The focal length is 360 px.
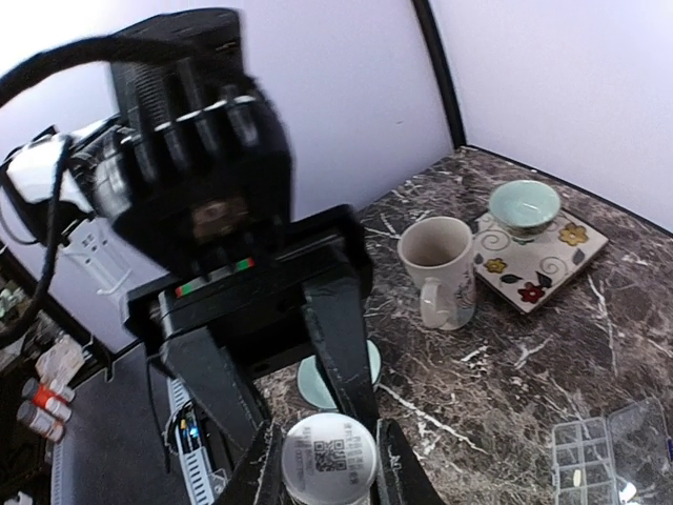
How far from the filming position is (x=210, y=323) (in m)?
0.114

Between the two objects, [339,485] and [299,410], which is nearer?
[339,485]

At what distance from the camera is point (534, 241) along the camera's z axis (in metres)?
0.513

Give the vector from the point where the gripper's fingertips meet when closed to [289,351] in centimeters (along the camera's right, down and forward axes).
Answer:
(-1.6, -1.0, 5.8)

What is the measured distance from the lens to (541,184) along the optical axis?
506 millimetres

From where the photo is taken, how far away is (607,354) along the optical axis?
1.136 feet

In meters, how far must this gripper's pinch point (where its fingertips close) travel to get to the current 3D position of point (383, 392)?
0.385

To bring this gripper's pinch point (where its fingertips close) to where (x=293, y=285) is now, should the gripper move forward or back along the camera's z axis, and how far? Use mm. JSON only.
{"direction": "forward", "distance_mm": 28}

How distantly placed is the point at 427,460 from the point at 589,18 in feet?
2.153

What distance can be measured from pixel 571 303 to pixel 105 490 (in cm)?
80.6

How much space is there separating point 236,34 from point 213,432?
530 mm

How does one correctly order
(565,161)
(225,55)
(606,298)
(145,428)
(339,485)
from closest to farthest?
1. (339,485)
2. (225,55)
3. (606,298)
4. (145,428)
5. (565,161)

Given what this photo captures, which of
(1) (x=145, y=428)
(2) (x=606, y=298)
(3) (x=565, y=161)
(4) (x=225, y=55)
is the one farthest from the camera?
(3) (x=565, y=161)

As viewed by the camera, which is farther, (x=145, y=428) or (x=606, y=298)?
(x=145, y=428)

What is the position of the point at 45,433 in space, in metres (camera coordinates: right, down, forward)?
(-0.612, 0.393, 0.551)

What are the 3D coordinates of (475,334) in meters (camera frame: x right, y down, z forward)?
(0.204, 0.110, 0.457)

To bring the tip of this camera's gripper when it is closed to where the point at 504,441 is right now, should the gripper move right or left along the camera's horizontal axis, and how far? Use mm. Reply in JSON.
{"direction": "right", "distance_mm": 200}

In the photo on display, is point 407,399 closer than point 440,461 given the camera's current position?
No

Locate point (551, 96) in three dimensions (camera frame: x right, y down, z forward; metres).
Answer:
(0.411, -0.287, 0.529)

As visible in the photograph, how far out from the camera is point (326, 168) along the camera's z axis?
2.476 feet

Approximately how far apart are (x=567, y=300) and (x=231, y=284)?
48.2 cm

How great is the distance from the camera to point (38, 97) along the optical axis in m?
0.439

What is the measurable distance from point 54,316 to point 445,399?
0.749m

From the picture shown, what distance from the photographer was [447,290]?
0.412 meters

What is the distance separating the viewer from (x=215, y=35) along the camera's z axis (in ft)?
0.407

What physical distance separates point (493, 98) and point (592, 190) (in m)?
0.287

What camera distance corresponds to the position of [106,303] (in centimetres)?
67.1
